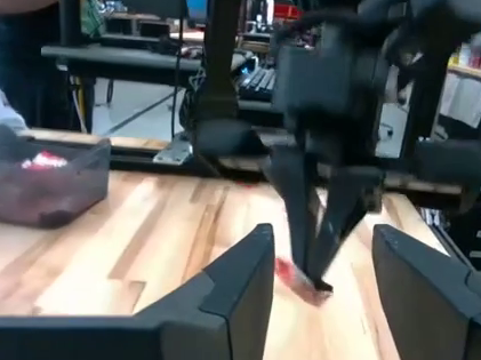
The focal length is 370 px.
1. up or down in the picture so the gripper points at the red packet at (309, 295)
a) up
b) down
b
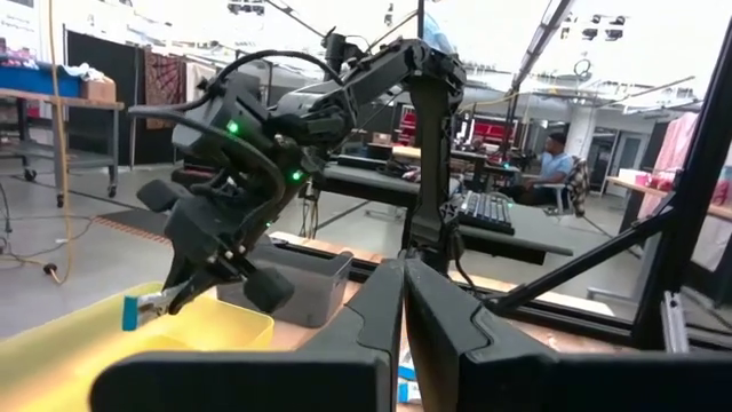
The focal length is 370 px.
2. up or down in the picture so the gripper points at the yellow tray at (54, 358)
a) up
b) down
b
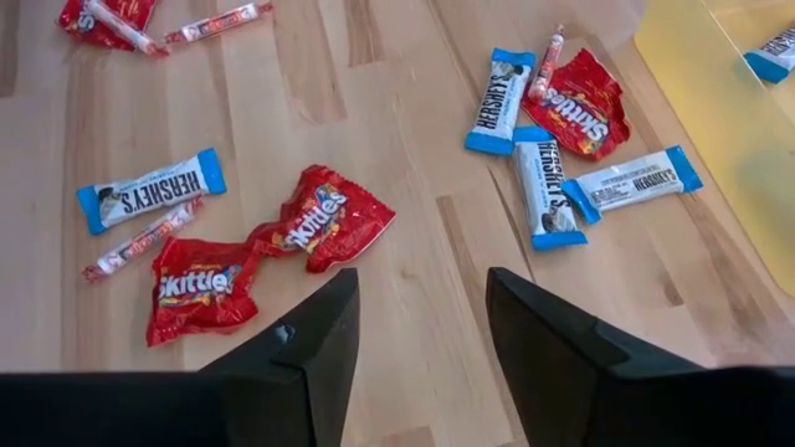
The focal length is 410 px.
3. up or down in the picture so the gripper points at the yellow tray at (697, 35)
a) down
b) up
b
